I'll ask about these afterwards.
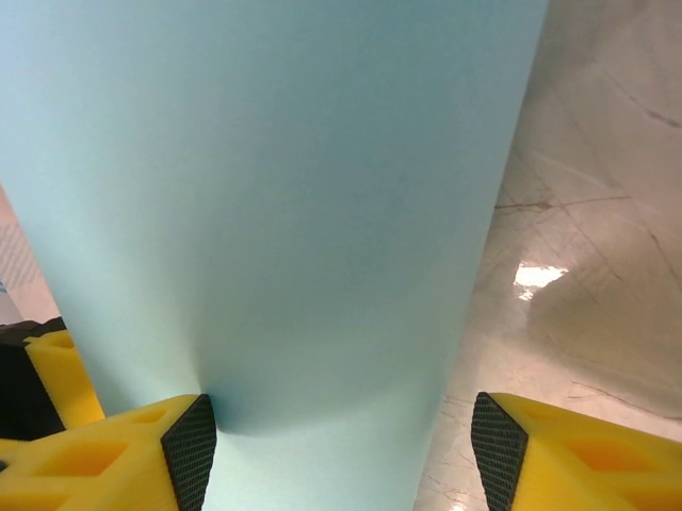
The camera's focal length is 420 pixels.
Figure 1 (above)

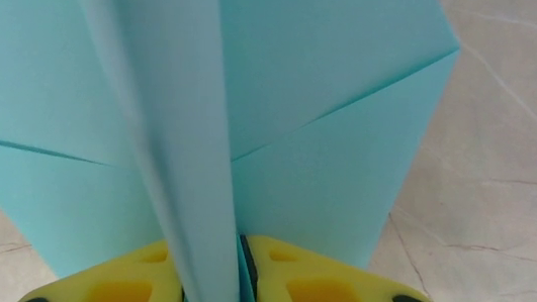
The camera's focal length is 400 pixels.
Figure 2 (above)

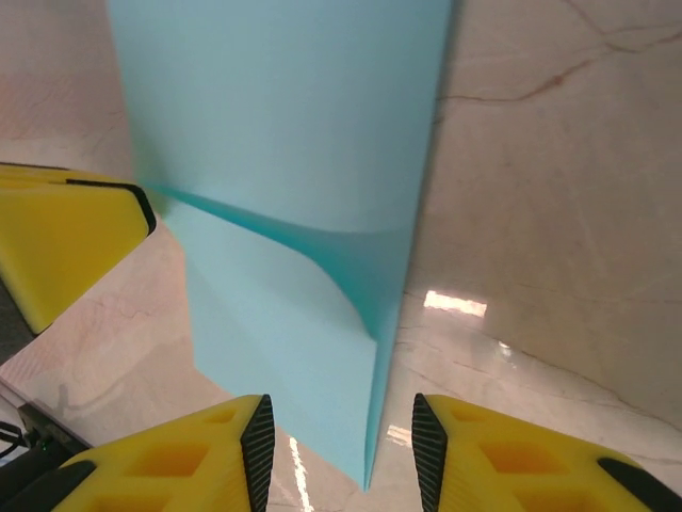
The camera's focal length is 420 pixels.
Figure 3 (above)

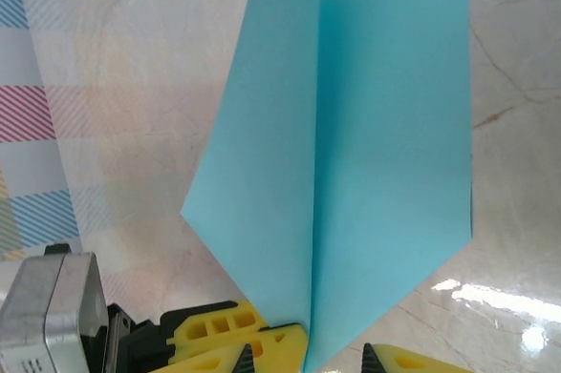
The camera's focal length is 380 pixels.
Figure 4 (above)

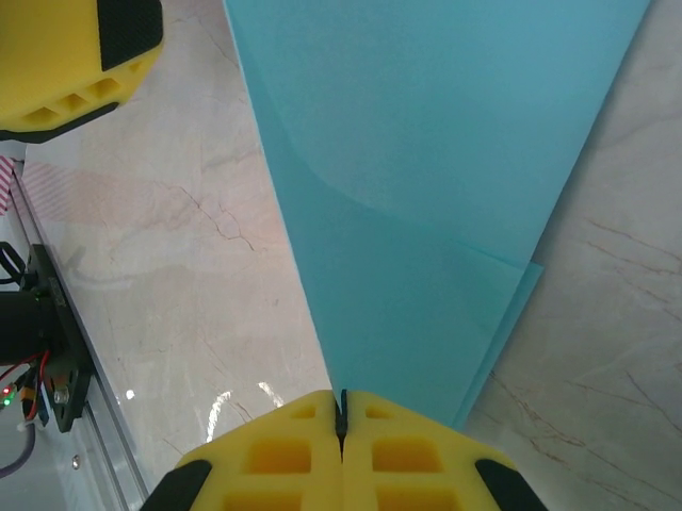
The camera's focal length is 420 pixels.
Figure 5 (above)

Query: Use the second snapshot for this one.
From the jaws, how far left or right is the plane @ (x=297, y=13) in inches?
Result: right 0.6
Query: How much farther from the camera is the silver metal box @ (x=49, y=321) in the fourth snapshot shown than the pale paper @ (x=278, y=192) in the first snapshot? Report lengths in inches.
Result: 1.3
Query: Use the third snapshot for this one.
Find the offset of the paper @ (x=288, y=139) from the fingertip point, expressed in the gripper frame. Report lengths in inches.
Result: left 0.6; up 2.0; forward 2.2
